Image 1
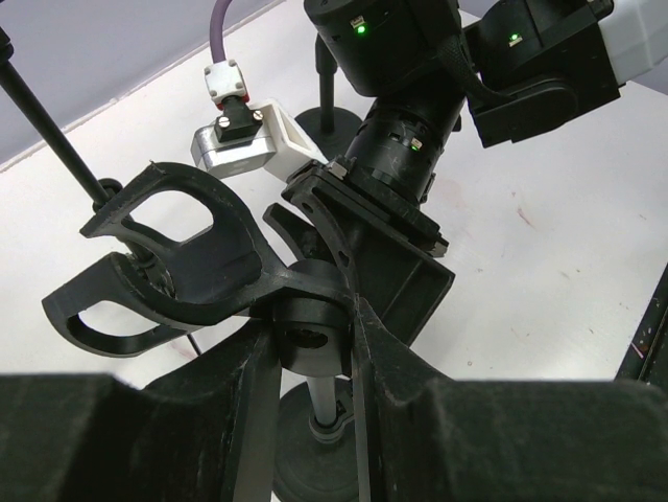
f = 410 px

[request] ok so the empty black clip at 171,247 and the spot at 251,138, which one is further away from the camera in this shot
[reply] the spot at 251,138
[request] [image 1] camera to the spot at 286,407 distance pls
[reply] about 366 mm
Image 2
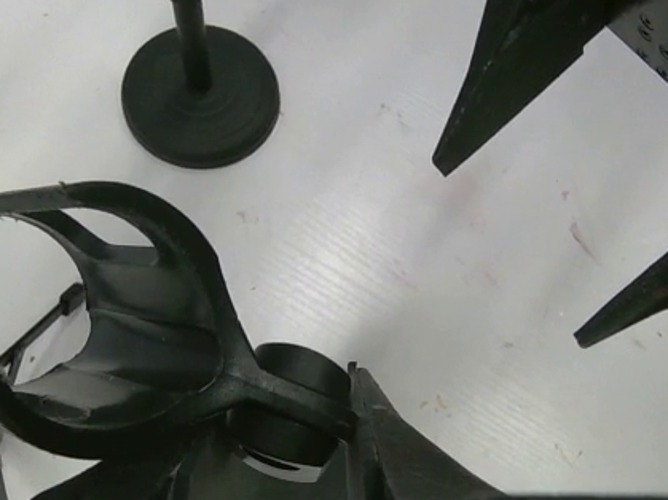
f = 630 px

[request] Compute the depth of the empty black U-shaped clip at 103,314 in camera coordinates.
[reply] about 123 mm
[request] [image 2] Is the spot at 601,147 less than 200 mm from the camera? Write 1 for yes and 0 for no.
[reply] 0
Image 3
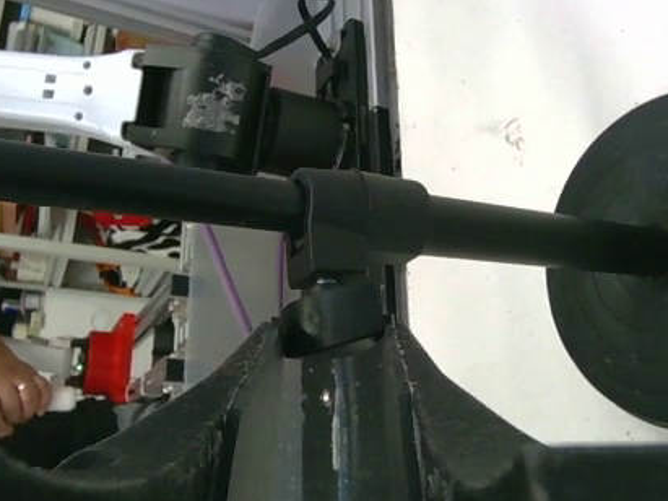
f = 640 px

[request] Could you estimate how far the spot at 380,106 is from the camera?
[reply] about 459 mm
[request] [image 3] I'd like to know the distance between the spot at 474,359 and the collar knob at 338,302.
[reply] about 194 mm
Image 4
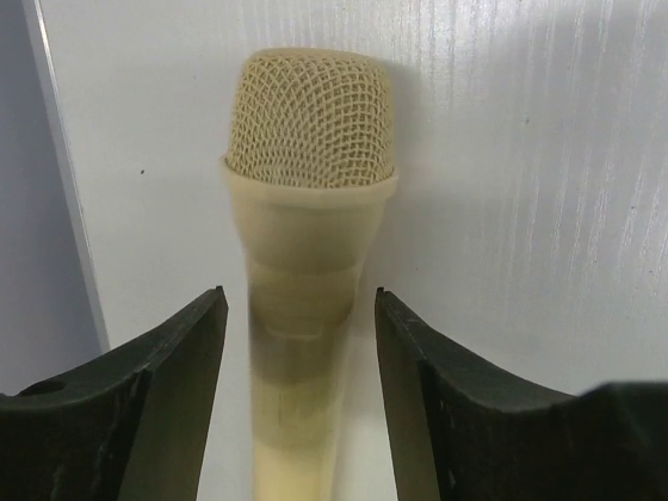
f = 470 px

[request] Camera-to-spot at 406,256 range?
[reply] about 161 mm
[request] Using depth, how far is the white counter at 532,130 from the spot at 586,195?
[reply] about 24 mm
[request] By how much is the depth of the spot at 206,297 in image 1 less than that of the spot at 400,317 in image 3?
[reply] 275 mm
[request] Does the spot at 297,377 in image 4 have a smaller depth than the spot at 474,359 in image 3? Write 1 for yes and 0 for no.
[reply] 1
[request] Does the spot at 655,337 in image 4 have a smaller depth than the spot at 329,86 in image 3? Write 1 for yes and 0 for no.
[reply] 1
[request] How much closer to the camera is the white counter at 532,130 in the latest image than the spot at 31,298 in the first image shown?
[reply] 295 mm
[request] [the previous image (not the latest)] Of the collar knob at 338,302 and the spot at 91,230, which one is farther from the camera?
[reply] the spot at 91,230
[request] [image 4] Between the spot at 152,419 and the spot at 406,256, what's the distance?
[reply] about 101 mm
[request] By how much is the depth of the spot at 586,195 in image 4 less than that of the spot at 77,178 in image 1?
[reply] 127 mm
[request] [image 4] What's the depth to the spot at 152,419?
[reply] about 82 mm
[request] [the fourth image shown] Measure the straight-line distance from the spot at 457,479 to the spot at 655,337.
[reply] about 111 mm
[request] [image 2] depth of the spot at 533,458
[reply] about 393 mm
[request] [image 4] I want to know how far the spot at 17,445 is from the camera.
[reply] about 48 mm
